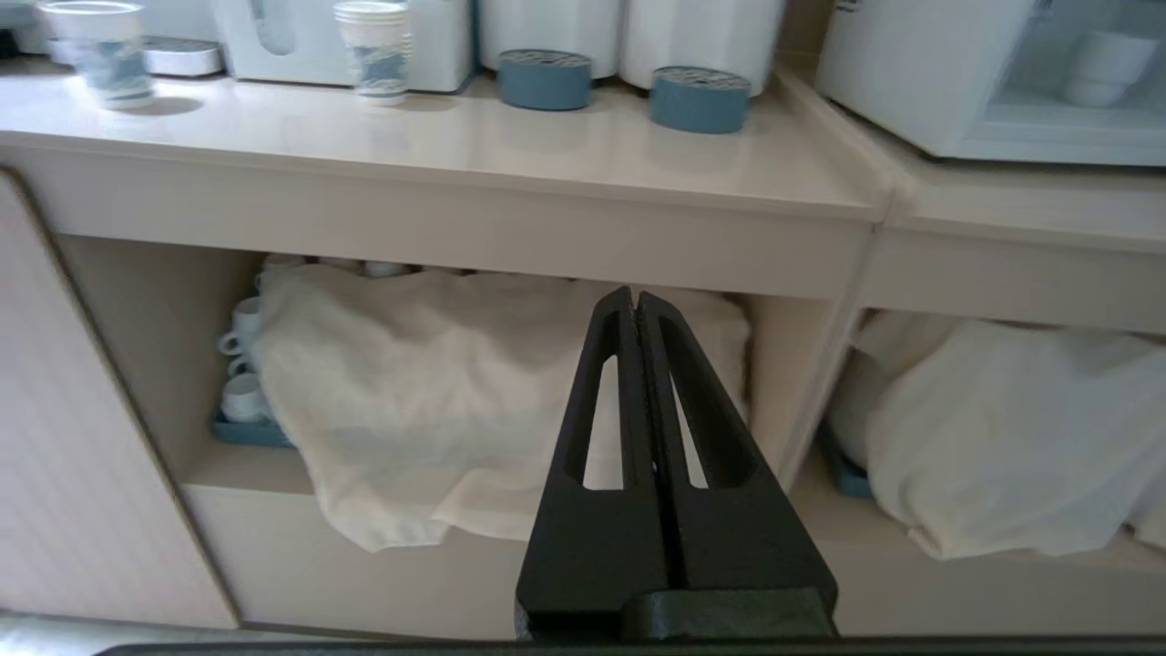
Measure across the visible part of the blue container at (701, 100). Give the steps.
True size ≈ 11.5 cm
Edge pixels: (652, 93), (748, 107)
Apparent size = √((748 − 652)² + (107 − 93)²) = 97 px
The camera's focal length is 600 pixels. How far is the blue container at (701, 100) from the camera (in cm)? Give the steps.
Depth = focal length × true size ÷ apparent size = 600 × 11.5 ÷ 97 = 71.1 cm
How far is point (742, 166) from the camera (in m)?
0.61
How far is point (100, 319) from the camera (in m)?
0.69
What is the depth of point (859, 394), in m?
0.89
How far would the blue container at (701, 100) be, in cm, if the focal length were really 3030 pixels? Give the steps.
Depth = focal length × true size ÷ apparent size = 3030 × 11.5 ÷ 97 = 359.2 cm
